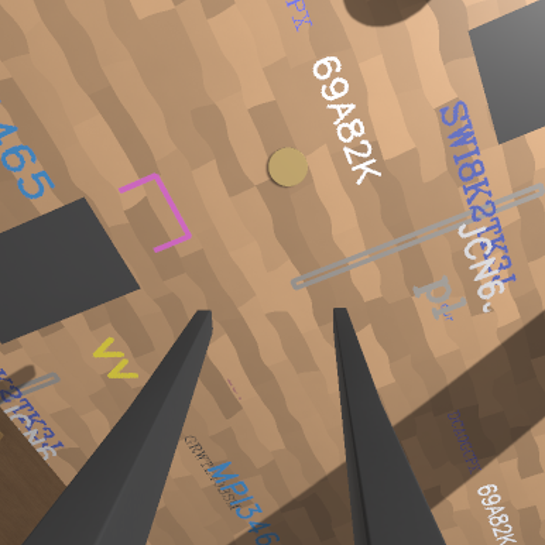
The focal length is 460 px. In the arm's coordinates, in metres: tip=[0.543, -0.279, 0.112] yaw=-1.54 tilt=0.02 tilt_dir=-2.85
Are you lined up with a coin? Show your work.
Coin: pixel (288, 167)
Going straight down, the gripper lands at: (289, 176)
Error right in the image ≈ 0.000 m
Error up in the image ≈ 0.006 m
Image right, in the arm's axes = (cos(yaw), sin(yaw)) = (cos(-1.54), sin(-1.54)) = (0.031, -1.000)
Image up, in the arm's axes = (-sin(yaw), cos(yaw)) = (1.000, 0.031)
Move = error right × image right + error up × image up = 0.000 × (0.031, -1.000) + 0.006 × (1.000, 0.031) = (0.006, 0.000) m
New position = tip + move = (0.543, -0.279) + (0.006, 0.000) = (0.549, -0.279) m
Length of the move = √(0.006² + 0.000²) = 0.006 m
Lined up (within 0.02 m)? 0.006 < 0.02, so yes
